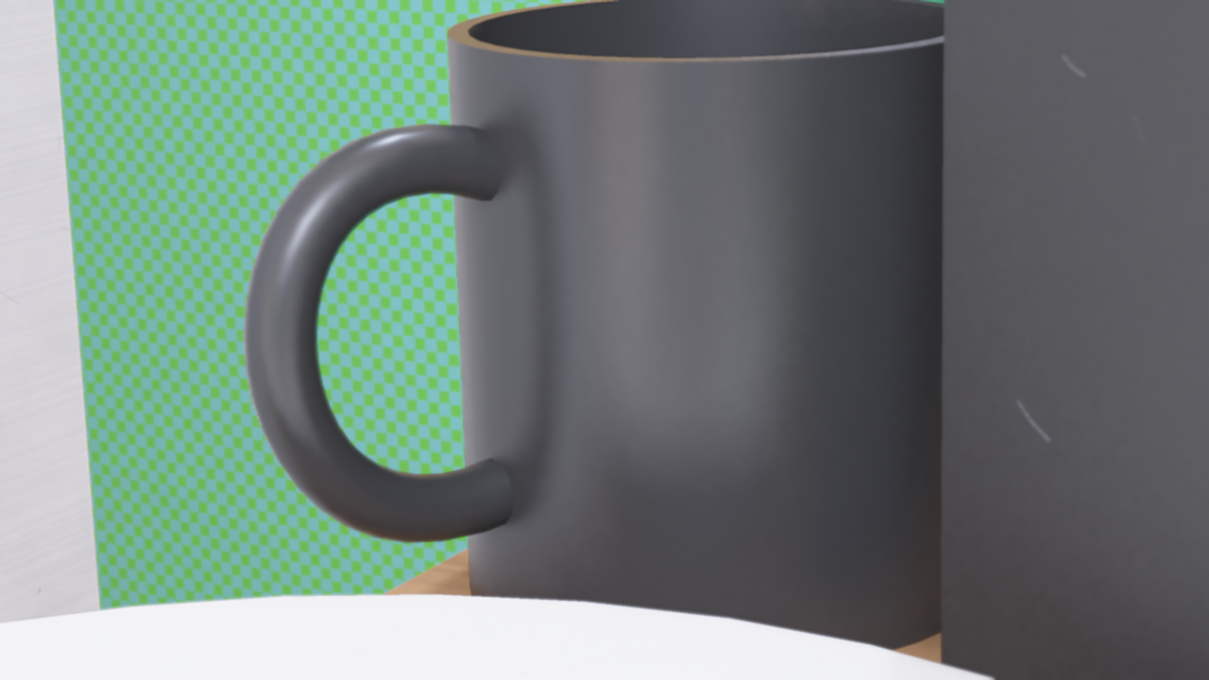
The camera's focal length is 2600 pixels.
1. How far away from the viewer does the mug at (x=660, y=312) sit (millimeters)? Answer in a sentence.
I'd say 350 mm.
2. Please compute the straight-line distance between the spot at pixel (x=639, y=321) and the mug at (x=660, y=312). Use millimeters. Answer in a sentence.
The distance is about 3 mm.
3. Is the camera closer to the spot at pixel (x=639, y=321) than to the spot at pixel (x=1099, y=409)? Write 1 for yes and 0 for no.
0
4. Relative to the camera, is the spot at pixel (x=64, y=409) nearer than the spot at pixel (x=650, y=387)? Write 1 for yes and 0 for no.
0
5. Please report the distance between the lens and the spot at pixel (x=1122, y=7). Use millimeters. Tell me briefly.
About 290 mm from the camera.
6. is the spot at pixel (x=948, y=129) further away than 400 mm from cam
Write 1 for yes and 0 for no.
0
